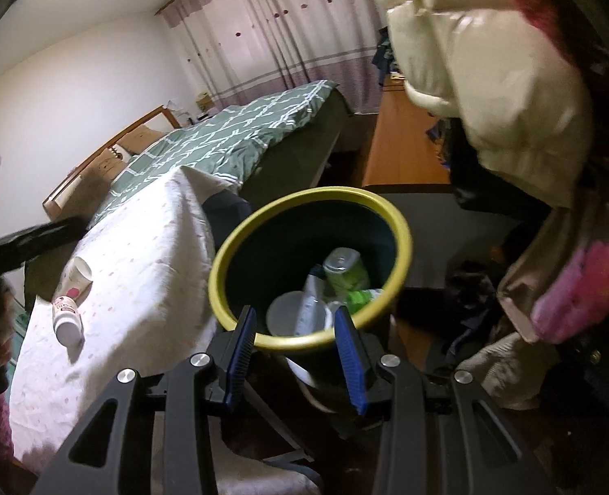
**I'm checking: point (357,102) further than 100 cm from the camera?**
Yes.

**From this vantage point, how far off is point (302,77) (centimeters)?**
About 238.4 cm.

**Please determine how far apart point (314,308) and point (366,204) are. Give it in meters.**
About 0.167 m apart.

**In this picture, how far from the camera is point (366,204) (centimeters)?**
Its depth is about 31.0 cm.

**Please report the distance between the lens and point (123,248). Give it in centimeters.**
It's roughly 34.1 cm from the lens.

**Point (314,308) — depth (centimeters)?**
Looks like 36.2 cm.

